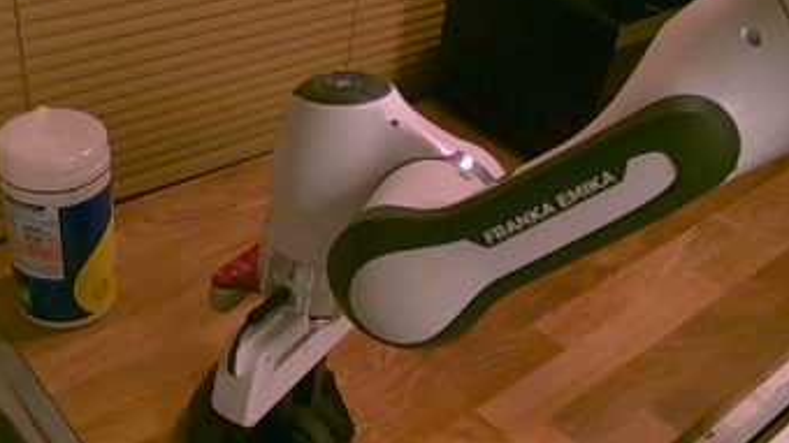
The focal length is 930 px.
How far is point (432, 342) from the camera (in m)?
0.579
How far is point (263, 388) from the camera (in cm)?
69.2
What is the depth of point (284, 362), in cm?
71.1
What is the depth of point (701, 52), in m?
0.517
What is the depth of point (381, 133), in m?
0.642
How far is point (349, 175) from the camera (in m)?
0.647
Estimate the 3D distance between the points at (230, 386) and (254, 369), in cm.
2.7
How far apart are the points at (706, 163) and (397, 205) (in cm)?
18.3
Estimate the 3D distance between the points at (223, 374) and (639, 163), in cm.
34.2
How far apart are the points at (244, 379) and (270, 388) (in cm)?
3.0
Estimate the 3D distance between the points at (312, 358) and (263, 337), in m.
0.089
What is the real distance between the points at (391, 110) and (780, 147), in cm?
24.3
